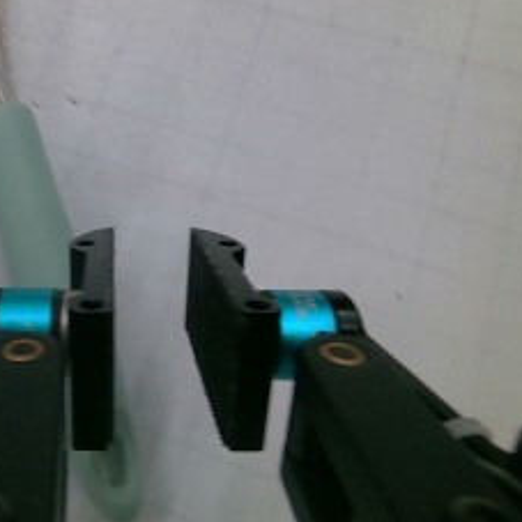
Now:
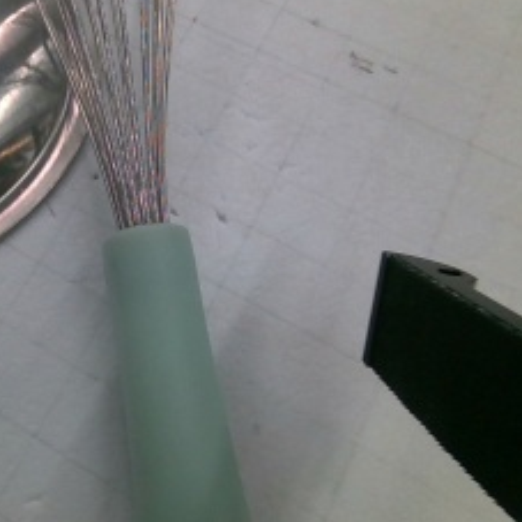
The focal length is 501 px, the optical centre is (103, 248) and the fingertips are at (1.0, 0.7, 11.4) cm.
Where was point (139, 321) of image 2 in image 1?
out of view
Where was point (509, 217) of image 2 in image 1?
[299, 62]
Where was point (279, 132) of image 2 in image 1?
[113, 27]
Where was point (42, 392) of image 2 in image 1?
out of view
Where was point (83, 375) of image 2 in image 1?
out of view
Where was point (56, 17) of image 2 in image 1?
out of view
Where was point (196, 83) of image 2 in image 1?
[43, 0]
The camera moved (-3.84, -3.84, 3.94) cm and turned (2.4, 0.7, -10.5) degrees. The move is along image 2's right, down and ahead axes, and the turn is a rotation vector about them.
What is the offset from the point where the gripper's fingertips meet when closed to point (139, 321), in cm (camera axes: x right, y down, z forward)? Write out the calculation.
Match in image 1: out of view, so can't triangulate
Depth by eye ≈ 11.2 cm
Right of the camera = (x − centre x) × depth ÷ focal length = (139 − 103) × 11.2 ÷ 501 = 0.8 cm
Down from the camera = (y − centre y) × depth ÷ focal length = (321 − 248) × 11.2 ÷ 501 = 1.6 cm
From the fingertips = (right, down, depth) − fingertips = (0.8, 1.6, 11.2) − (1.0, 0.7, 11.4) = (-0.2, 0.9, -0.2) cm
Between the fingers? yes
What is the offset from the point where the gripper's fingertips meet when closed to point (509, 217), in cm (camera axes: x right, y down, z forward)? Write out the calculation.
Match in image 1: (299, 62)
Lens distortion: small
With the camera's turn undone = (299, 62) rotated by (-2.4, -0.7, 10.5) degrees = (318, 124)
Shift in x = 318 − 509 = -191 px
Pixels from centre = 318 − 103 = 215 px
Depth = (focal length × move right − pixels from centre × move ahead) ÷ shift = (501 × (-3.84) − 215 × 3.94) ÷ (-191) = (-1923.84 − 847.1) ÷ (-191) = -2770.94 ÷ (-191) = 14.5 cm
Right of the camera = (x − centre x) × depth ÷ focal length = (509 − 103) × 14.5 ÷ 501 = 11.8 cm
Down from the camera = (y − centre y) × depth ÷ focal length = (217 − 248) × 14.5 ÷ 501 = -0.9 cm
From the fingertips = (right, down, depth) − fingertips = (11.8, -0.9, 14.5) − (1.0, 0.7, 11.4) = (10.8, -1.6, 3.1) cm
Between the fingers? no
